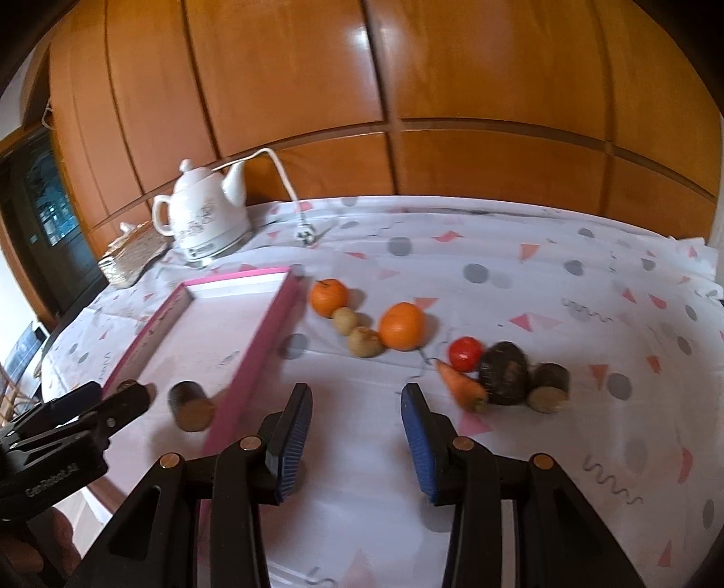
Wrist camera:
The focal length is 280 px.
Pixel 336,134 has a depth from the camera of 41.0 cm.
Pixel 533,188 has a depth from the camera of 35.7 cm.
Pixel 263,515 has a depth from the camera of 13.9 cm.
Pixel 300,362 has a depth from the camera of 23.6 cm.
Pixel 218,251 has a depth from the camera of 44.7 cm.
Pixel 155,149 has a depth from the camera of 49.9 cm.
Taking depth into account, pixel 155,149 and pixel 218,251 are 43.9 cm apart.
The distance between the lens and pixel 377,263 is 33.7 cm.
